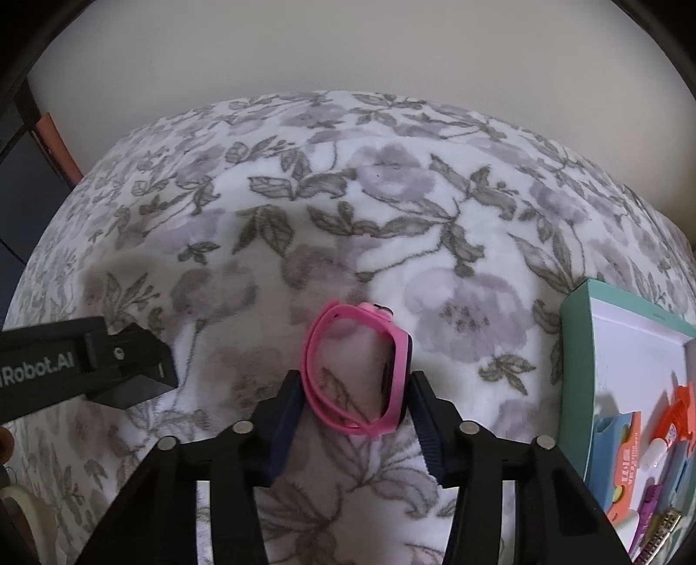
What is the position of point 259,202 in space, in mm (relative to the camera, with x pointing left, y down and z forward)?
(72, -79, 185)

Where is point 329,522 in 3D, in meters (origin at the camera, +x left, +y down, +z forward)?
(0.011, 0.103, 0.097)

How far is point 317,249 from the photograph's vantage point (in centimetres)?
16.2

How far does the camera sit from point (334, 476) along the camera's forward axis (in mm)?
107

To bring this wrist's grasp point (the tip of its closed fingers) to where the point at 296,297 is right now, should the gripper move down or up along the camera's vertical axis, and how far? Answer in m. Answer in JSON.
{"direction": "up", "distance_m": 0.041}

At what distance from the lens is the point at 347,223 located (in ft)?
0.55

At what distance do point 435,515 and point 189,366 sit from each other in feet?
0.51

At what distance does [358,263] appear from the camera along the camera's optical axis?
0.511 feet

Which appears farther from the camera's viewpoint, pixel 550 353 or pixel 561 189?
pixel 561 189

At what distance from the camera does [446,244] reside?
158 millimetres

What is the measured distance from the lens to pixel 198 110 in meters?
0.33

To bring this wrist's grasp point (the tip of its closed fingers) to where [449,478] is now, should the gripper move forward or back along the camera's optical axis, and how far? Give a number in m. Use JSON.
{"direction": "back", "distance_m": 0.066}

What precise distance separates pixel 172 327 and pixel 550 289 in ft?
0.81

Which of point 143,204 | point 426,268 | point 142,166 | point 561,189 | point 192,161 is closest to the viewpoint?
point 426,268

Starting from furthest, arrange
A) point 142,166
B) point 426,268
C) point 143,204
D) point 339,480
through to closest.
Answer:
point 142,166 > point 143,204 > point 426,268 > point 339,480

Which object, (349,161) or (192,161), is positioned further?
(192,161)

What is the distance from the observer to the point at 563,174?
0.19 meters

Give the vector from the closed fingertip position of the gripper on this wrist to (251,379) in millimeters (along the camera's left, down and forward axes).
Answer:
(54, 2, 1)

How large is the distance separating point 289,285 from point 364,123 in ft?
0.66

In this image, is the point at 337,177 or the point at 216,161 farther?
the point at 216,161

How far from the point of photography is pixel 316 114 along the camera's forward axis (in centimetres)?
25.0

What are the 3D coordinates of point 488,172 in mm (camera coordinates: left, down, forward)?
(-116, -115, 188)

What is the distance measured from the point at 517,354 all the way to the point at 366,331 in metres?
0.09

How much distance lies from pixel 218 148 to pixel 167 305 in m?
0.20

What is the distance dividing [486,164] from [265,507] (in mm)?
293

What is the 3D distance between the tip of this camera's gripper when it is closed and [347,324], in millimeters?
29

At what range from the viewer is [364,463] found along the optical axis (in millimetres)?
110
